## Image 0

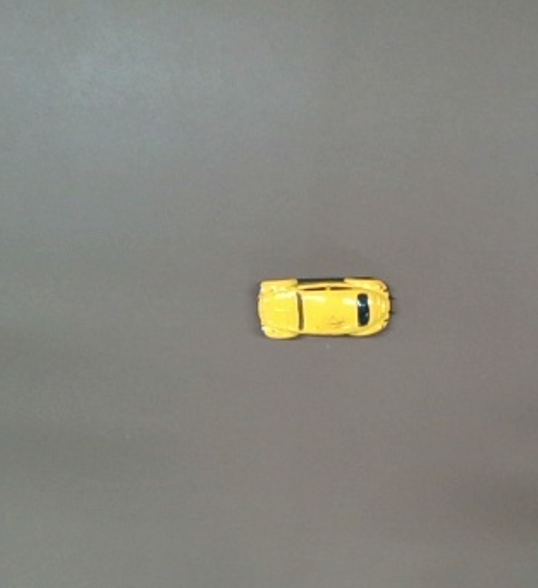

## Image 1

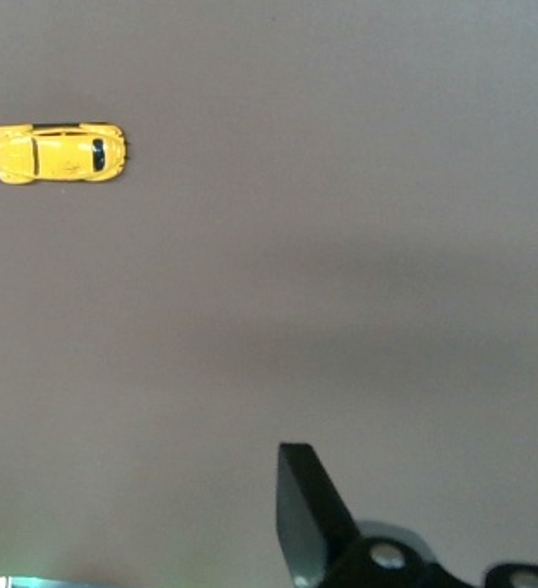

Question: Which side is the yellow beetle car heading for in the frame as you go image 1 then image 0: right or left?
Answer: right

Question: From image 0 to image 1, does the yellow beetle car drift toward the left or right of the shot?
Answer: left

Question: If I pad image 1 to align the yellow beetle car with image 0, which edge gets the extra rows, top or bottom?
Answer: top

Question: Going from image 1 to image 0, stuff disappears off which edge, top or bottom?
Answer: bottom

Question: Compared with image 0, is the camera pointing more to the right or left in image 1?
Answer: right

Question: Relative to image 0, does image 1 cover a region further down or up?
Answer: down

